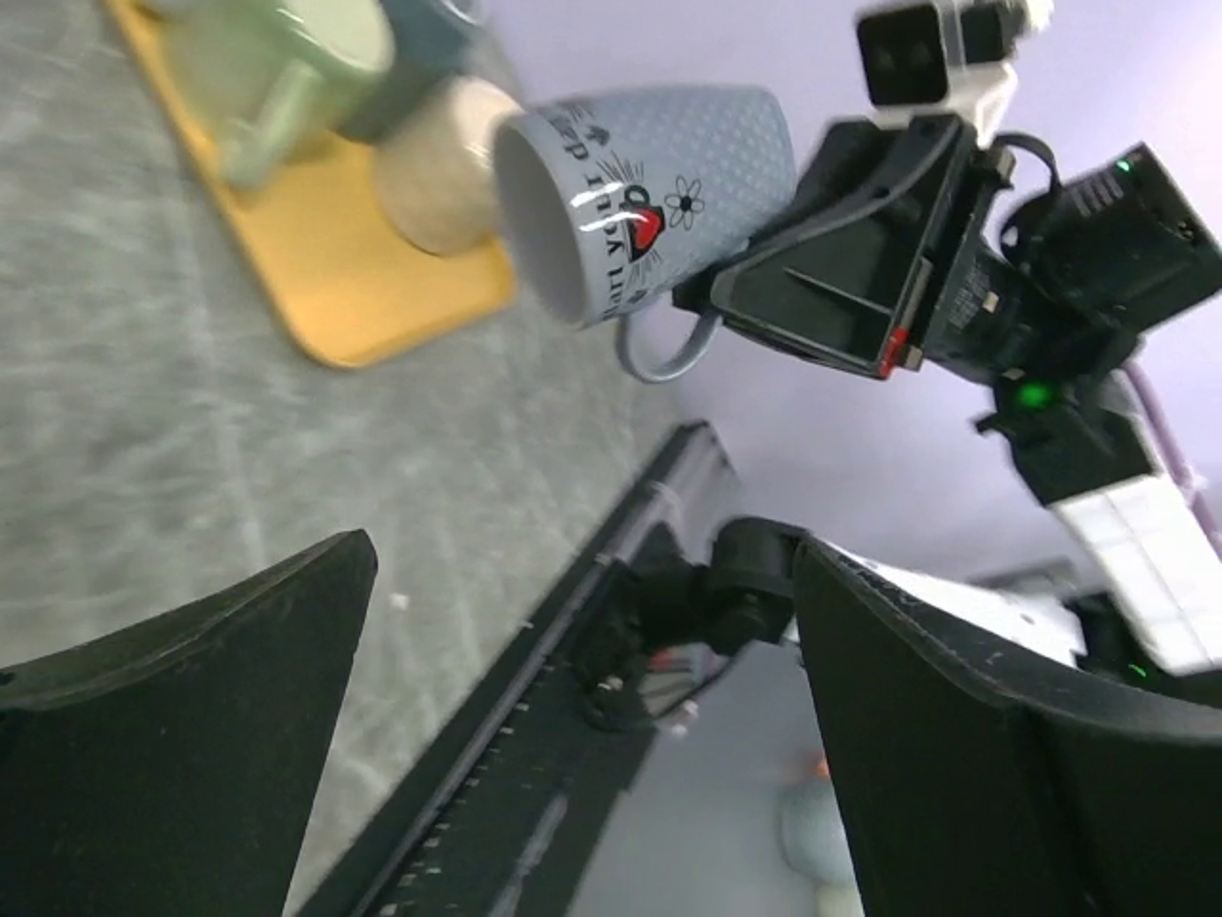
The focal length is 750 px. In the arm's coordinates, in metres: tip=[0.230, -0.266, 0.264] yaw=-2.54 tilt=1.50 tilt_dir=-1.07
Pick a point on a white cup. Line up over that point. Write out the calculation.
White cup: pixel (434, 186)
Spot straight below the gripper: (38, 715)
Error right in the image: about 0.073 m
Error up in the image: about 0.334 m
Image right, in the arm's axes = (cos(yaw), sin(yaw)) = (cos(-2.54), sin(-2.54)) = (-0.824, -0.566)
Image up, in the arm's axes = (-sin(yaw), cos(yaw)) = (0.566, -0.824)
Move = error right * image right + error up * image up = 0.073 * (-0.824, -0.566) + 0.334 * (0.566, -0.824) = (0.129, -0.317) m
Target = tip + move = (0.230, -0.266) + (0.129, -0.317) = (0.359, -0.583) m
Distance to move = sqrt(0.129^2 + (-0.317)^2) = 0.342 m
Lined up to begin with (within 0.02 m)? 0.342 >= 0.02, so no
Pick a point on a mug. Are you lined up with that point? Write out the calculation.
Mug: pixel (631, 190)
Spot straight below the gripper: (38, 715)
Error right in the image: about 0.006 m
Error up in the image: about 0.113 m
Image right, in the arm's axes = (cos(yaw), sin(yaw)) = (cos(-2.54), sin(-2.54)) = (-0.824, -0.566)
Image up, in the arm's axes = (-sin(yaw), cos(yaw)) = (0.566, -0.824)
Move = error right * image right + error up * image up = 0.006 * (-0.824, -0.566) + 0.113 * (0.566, -0.824) = (0.059, -0.097) m
Target = tip + move = (0.230, -0.266) + (0.059, -0.097) = (0.289, -0.363) m
Distance to move = sqrt(0.059^2 + (-0.097)^2) = 0.114 m
Lined up (within 0.02 m)? 0.114 >= 0.02, so no
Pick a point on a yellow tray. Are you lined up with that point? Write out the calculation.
Yellow tray: pixel (358, 297)
Spot straight below the gripper: (38, 715)
Error right in the image: about 0.070 m
Error up in the image: about 0.263 m
Image right, in the arm's axes = (cos(yaw), sin(yaw)) = (cos(-2.54), sin(-2.54)) = (-0.824, -0.566)
Image up, in the arm's axes = (-sin(yaw), cos(yaw)) = (0.566, -0.824)
Move = error right * image right + error up * image up = 0.070 * (-0.824, -0.566) + 0.263 * (0.566, -0.824) = (0.091, -0.256) m
Target = tip + move = (0.230, -0.266) + (0.091, -0.256) = (0.321, -0.522) m
Distance to move = sqrt(0.091^2 + (-0.256)^2) = 0.272 m
Lined up (within 0.02 m)? 0.272 >= 0.02, so no
